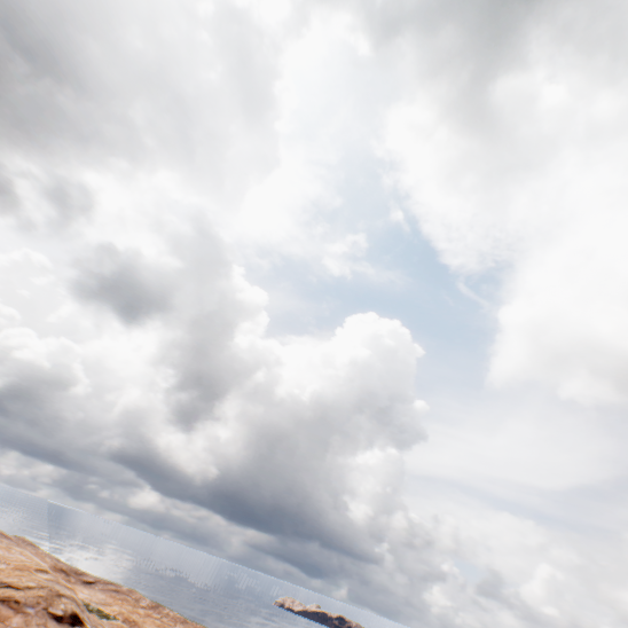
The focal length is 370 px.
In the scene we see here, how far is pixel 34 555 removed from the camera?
45.2 m

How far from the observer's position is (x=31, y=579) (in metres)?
30.5

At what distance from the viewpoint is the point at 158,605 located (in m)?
50.6

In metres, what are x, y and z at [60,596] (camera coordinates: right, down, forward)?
(-20.02, 22.40, 30.02)

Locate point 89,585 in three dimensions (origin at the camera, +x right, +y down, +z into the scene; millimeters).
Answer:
(-28545, 34748, 48396)

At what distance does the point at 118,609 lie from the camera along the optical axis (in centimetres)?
4492

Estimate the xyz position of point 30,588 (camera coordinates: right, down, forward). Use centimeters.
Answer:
(-2169, 2109, 2916)

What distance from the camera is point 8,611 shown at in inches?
1017

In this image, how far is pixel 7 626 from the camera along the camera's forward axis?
25.0 m

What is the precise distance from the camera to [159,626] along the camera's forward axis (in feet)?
149

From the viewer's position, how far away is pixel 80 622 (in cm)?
2948

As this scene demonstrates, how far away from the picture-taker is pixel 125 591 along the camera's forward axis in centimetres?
5010
